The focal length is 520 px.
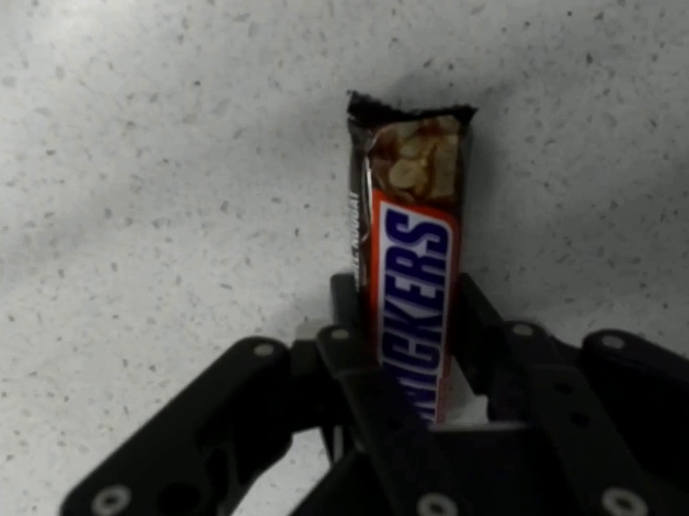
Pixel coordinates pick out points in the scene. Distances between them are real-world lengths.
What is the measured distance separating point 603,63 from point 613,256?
0.060 m

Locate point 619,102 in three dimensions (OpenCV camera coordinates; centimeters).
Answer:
(8.0, -4.6, 15.9)

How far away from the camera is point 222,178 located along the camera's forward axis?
154 millimetres

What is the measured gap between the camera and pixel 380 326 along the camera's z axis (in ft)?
0.484

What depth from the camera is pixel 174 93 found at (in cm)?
14.5

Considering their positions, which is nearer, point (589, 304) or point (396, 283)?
point (396, 283)

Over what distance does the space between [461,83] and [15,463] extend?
0.197m

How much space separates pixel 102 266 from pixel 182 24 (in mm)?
76

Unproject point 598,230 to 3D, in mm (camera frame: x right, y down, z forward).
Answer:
(80, -9, 172)

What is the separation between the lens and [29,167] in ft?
0.483

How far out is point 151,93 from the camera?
14.4cm

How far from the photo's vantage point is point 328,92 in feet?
0.490

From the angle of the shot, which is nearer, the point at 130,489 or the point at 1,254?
the point at 130,489

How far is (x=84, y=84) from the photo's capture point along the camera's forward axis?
0.464ft

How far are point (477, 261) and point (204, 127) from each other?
0.095 m

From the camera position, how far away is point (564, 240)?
0.172 metres

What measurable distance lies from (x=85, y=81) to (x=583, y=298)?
0.168m

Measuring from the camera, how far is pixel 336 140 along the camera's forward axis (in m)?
0.154

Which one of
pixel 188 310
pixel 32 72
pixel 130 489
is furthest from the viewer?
pixel 188 310

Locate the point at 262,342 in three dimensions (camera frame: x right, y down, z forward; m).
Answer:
(-0.020, 0.020, 0.123)

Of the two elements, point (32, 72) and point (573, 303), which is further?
point (573, 303)

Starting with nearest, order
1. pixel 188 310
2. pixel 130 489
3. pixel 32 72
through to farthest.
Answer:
pixel 130 489, pixel 32 72, pixel 188 310
